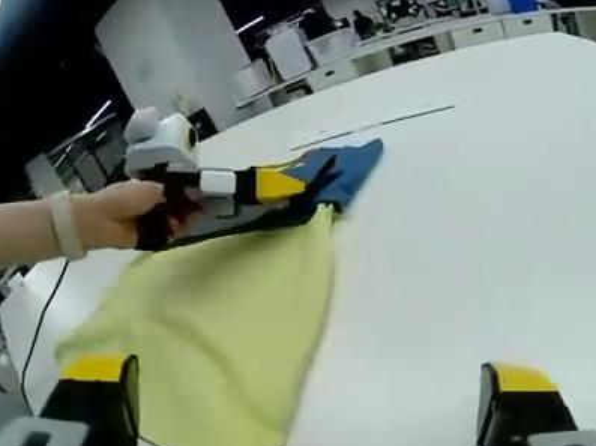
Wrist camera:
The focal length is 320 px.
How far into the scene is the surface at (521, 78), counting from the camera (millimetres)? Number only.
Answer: 385
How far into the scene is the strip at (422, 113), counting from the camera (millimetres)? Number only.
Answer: 430
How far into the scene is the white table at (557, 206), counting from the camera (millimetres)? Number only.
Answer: 164
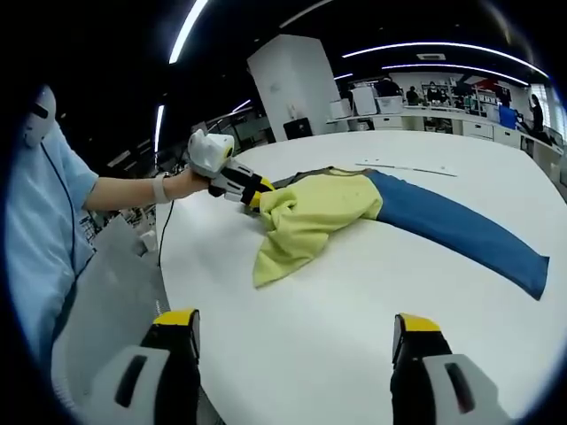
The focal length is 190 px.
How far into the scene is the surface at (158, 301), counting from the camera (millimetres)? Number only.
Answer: 262
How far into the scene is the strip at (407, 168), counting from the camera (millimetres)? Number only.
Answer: 387
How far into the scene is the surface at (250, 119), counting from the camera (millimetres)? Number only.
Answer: 4637
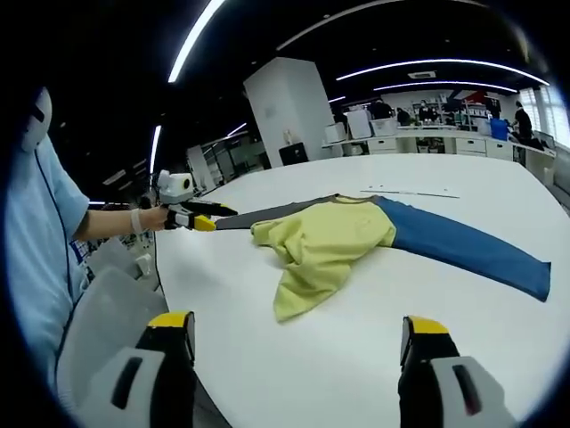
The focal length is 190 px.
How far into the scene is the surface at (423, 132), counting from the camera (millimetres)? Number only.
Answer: 1869
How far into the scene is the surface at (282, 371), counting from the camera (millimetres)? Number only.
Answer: 150
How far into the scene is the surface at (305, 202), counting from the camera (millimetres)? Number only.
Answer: 558
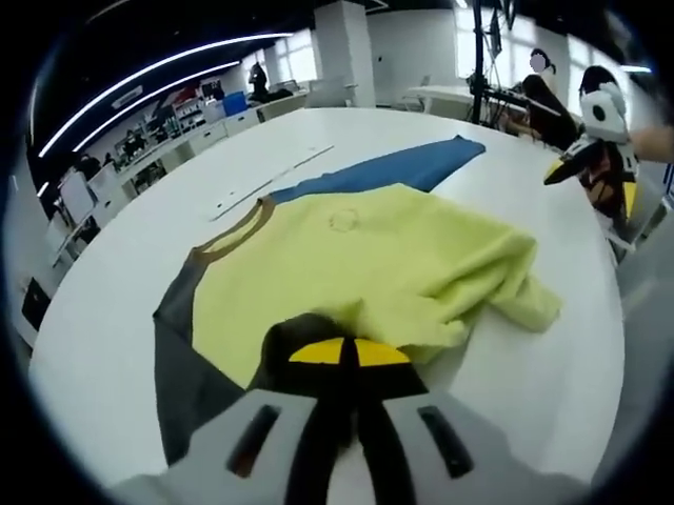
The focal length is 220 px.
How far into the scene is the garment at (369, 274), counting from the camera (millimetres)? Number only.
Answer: 183
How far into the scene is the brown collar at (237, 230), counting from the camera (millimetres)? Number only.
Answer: 257
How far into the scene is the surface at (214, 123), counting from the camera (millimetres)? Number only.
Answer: 1714
